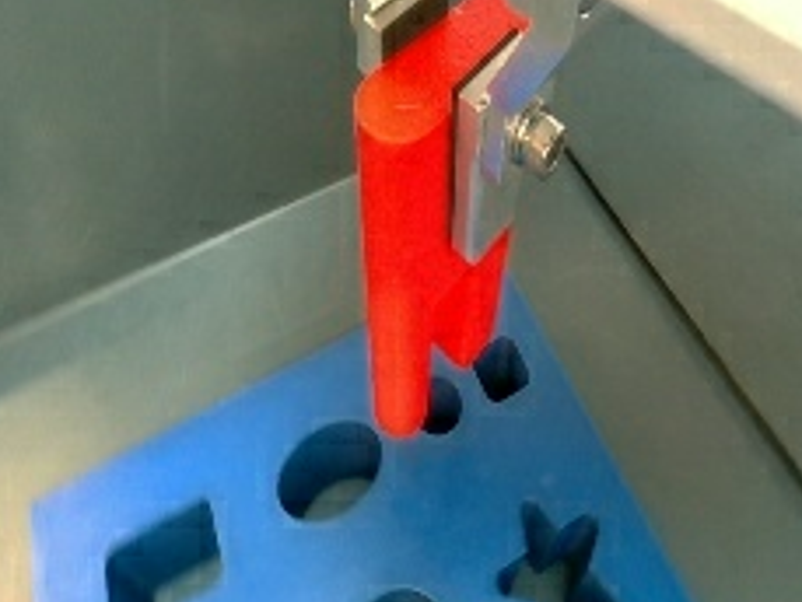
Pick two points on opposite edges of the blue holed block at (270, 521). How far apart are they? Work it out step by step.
Physical size ≈ 24.9 cm
Edge pixels: (33, 521), (642, 521)
Apparent size = 642 - 33 = 609 px
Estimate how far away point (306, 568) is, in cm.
21.3
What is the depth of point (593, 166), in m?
0.368
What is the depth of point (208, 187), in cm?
33.9
